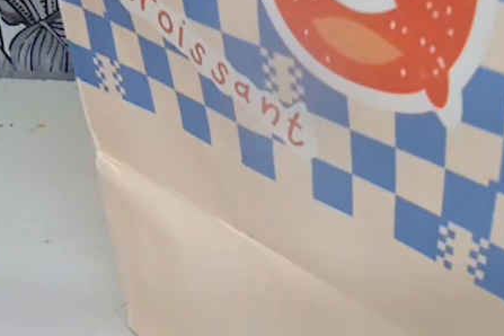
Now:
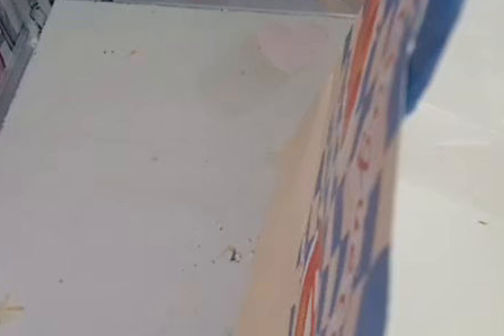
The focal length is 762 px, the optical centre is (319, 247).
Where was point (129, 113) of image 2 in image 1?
[20, 189]
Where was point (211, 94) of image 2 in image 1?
hidden
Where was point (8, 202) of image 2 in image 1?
out of view
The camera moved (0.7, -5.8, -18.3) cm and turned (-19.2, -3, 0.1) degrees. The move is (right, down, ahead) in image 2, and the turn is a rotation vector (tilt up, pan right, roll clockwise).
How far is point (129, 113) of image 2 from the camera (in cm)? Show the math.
Match in image 1: (20, 189)
Lens distortion: small, but non-square pixels can throw off triangulation
Depth ≈ 52.3 cm
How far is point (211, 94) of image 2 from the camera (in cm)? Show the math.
Match in image 1: hidden, so can't triangulate
Depth ≈ 52.9 cm
